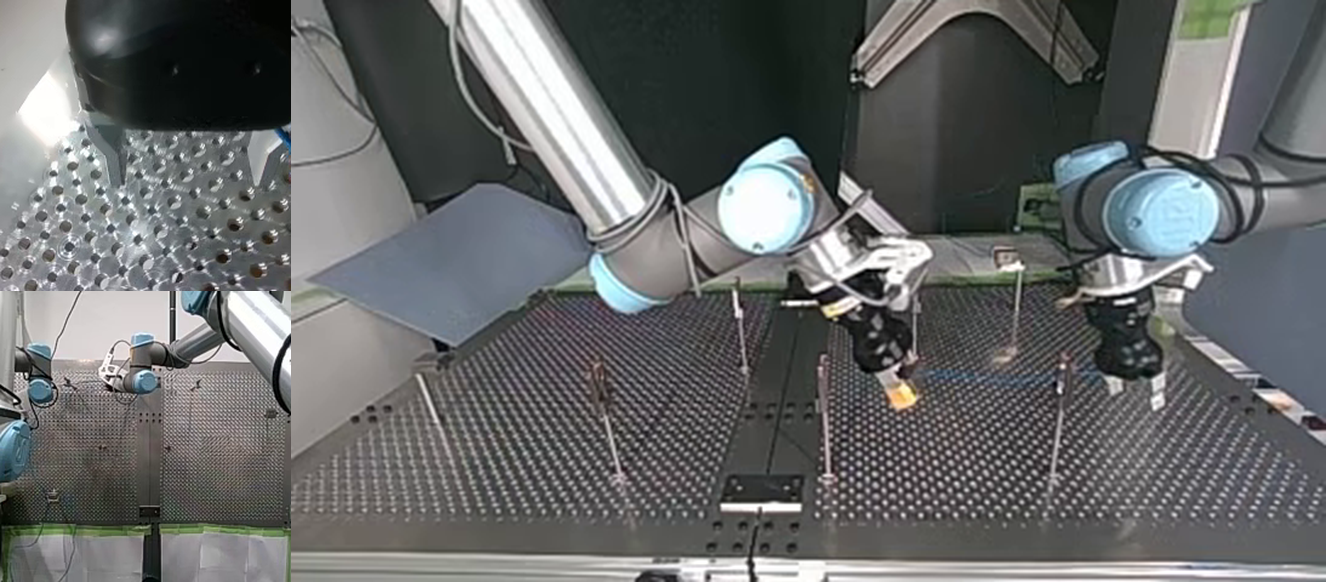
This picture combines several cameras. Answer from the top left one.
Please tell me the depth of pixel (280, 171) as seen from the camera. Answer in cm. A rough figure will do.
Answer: 22
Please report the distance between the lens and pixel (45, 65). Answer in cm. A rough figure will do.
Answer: 142
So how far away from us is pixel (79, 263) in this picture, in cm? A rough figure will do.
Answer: 23
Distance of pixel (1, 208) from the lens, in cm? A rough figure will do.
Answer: 26
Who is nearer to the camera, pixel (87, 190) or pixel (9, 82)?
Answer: pixel (87, 190)
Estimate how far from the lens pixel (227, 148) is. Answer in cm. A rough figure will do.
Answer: 24
